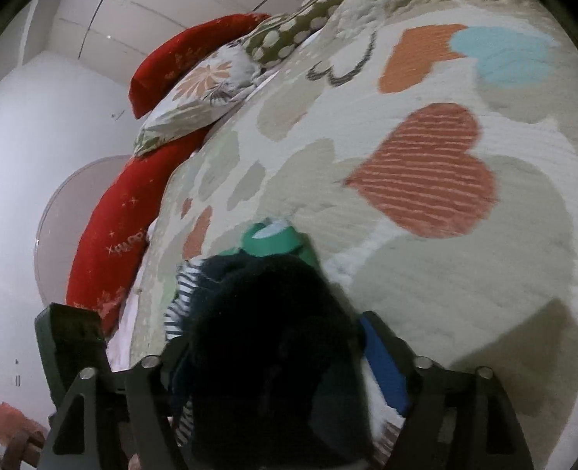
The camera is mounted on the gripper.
Query: Let me check the distance from point (217, 151) to point (142, 265). I need it in centimeters.
Result: I get 48.3 centimeters.
Query: What depth does the camera see point (388, 172) at? I need it in centimeters.
Result: That's 13.1 centimeters.
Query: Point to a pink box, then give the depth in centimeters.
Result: I can't answer that: there isn't a pink box in the photo.
